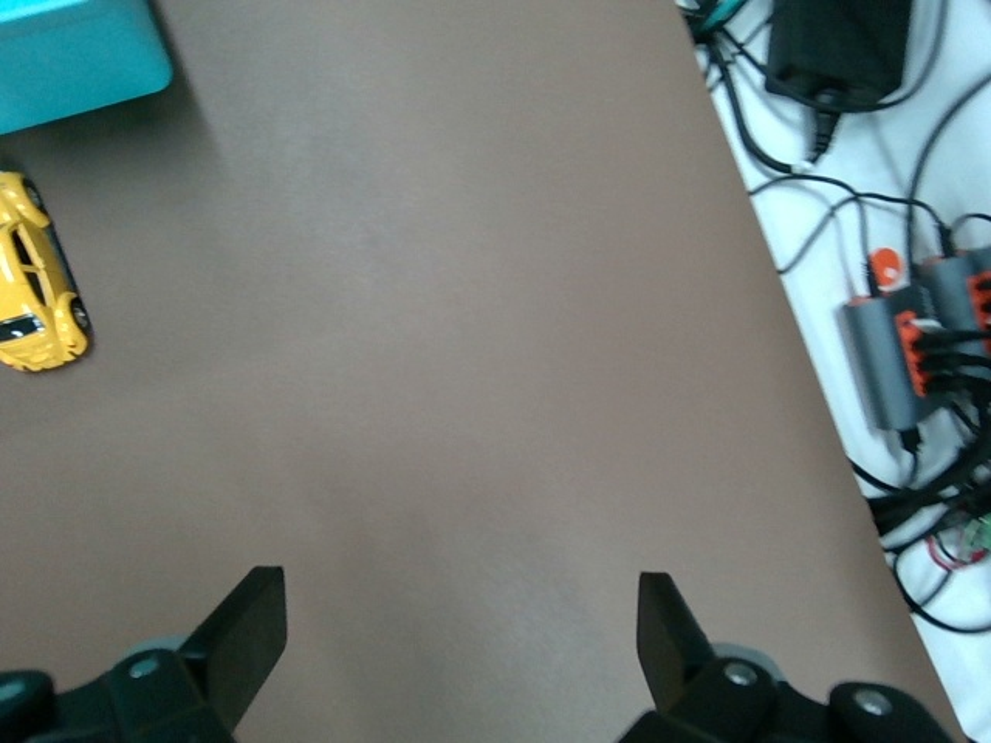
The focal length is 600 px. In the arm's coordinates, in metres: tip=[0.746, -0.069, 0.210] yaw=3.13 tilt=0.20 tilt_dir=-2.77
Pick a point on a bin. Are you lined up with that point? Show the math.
Bin: pixel (79, 64)
Where the gripper would land: (423, 475)
Offset right in the image ≈ -0.160 m
Offset up in the image ≈ 0.213 m
Image right, in the arm's axes = (cos(yaw), sin(yaw)) = (cos(3.13), sin(3.13)) = (-1.000, 0.012)
Image up, in the arm's axes = (-sin(yaw), cos(yaw)) = (-0.012, -1.000)
Move = offset right · image right + offset up · image up = -0.160 · (-1.000, 0.012) + 0.213 · (-0.012, -1.000) = (0.157, -0.215) m
New position = tip + move = (0.746, -0.069) + (0.157, -0.215) = (0.903, -0.284) m
Distance to move = √(0.157² + (-0.215)²) = 0.266 m
Lined up (within 0.02 m)? 0.266 ≥ 0.02, so no
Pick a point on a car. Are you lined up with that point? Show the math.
Car: pixel (36, 299)
Where the gripper would land: (423, 475)
Offset right in the image ≈ -0.199 m
Offset up in the image ≈ 0.106 m
Image right, in the arm's axes = (cos(yaw), sin(yaw)) = (cos(3.13), sin(3.13)) = (-1.000, 0.012)
Image up, in the arm's axes = (-sin(yaw), cos(yaw)) = (-0.012, -1.000)
Move = offset right · image right + offset up · image up = -0.199 · (-1.000, 0.012) + 0.106 · (-0.012, -1.000) = (0.198, -0.108) m
New position = tip + move = (0.746, -0.069) + (0.198, -0.108) = (0.944, -0.177) m
Distance to move = √(0.198² + (-0.108)²) = 0.226 m
Lined up (within 0.02 m)? 0.226 ≥ 0.02, so no
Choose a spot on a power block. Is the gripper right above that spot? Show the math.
Power block: pixel (889, 349)
Where the gripper would land: (423, 475)
Offset right in the image ≈ 0.316 m
Offset up in the image ≈ 0.072 m
Image right, in the arm's axes = (cos(yaw), sin(yaw)) = (cos(3.13), sin(3.13)) = (-1.000, 0.012)
Image up, in the arm's axes = (-sin(yaw), cos(yaw)) = (-0.012, -1.000)
Move = offset right · image right + offset up · image up = 0.316 · (-1.000, 0.012) + 0.072 · (-0.012, -1.000) = (-0.317, -0.068) m
New position = tip + move = (0.746, -0.069) + (-0.317, -0.068) = (0.429, -0.137) m
Distance to move = √((-0.317)² + (-0.068)²) = 0.324 m
Lined up (within 0.02 m)? 0.324 ≥ 0.02, so no
